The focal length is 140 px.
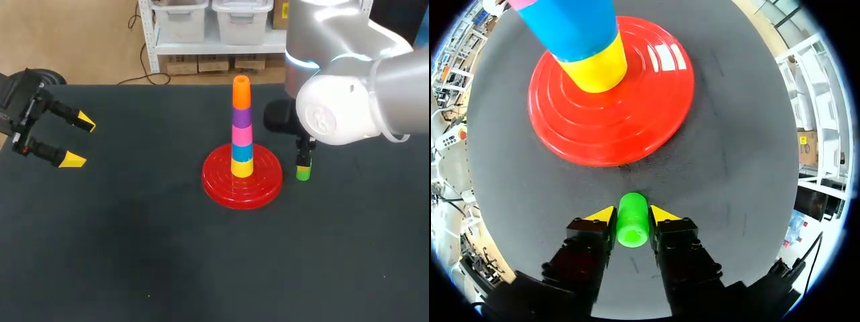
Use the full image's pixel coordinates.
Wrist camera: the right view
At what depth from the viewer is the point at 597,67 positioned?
0.252ft

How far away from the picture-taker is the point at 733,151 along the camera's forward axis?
12.7 centimetres

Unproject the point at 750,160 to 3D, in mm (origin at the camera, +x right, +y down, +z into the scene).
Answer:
(133, 4, 127)

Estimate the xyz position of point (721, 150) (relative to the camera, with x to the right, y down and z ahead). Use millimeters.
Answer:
(86, -6, 127)

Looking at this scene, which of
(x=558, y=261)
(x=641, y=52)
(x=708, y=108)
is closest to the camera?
(x=558, y=261)

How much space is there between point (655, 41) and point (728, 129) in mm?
115

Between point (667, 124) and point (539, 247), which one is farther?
point (539, 247)

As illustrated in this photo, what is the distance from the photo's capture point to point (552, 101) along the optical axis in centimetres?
10.4

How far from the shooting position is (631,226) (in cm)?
8.1

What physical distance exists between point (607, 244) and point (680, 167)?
0.093m

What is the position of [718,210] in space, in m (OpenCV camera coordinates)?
(0.091, 0.060, 0.132)

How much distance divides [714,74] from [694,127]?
0.071 m

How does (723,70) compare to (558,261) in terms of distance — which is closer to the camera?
(558,261)

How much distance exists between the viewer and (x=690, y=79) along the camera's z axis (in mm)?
103

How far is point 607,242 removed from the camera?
7.1 centimetres

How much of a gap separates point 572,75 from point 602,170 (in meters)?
0.087

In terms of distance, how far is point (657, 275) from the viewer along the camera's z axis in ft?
0.456

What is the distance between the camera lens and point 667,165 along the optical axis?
130mm

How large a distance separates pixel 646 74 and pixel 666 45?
39 mm

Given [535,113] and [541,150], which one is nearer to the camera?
[535,113]

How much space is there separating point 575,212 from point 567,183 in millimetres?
34

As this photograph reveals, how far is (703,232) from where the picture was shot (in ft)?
0.439

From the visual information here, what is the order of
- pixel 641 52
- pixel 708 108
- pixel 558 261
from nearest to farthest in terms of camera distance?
pixel 558 261
pixel 641 52
pixel 708 108
